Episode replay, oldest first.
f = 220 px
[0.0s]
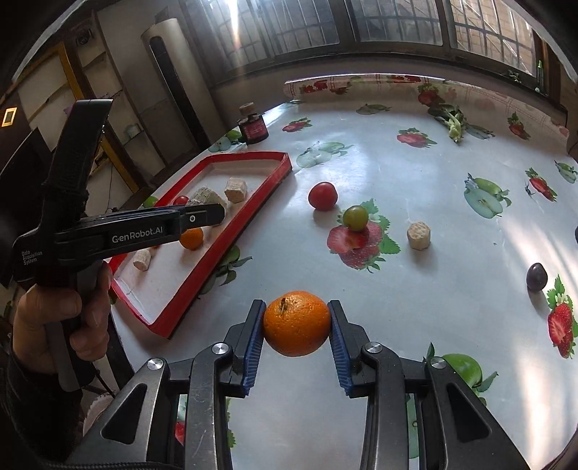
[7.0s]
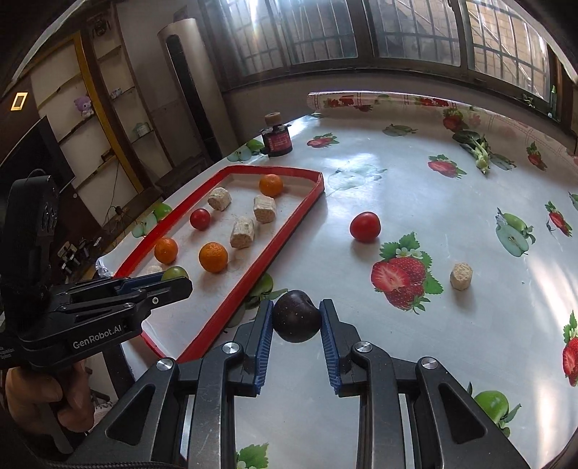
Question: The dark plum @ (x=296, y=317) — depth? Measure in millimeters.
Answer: 106

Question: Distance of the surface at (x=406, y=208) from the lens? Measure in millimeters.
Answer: 260

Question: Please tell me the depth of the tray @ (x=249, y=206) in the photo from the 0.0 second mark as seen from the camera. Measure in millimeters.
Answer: 263

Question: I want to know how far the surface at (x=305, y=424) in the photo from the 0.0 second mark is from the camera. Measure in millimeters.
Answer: 126

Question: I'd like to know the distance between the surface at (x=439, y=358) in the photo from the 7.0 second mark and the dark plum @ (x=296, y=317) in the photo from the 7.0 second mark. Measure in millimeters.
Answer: 135

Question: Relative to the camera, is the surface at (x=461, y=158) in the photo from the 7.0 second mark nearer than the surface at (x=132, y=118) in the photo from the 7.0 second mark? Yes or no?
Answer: Yes.

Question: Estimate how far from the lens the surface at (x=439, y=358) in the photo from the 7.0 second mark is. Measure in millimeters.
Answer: 138

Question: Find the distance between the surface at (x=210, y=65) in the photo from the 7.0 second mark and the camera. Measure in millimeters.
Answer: 1339

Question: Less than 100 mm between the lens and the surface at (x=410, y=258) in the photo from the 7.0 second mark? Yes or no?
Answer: No.

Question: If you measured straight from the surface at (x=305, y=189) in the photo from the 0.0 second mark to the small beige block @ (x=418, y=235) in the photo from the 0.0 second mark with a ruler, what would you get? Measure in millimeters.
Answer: 164

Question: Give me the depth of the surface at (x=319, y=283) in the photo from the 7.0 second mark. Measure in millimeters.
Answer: 217

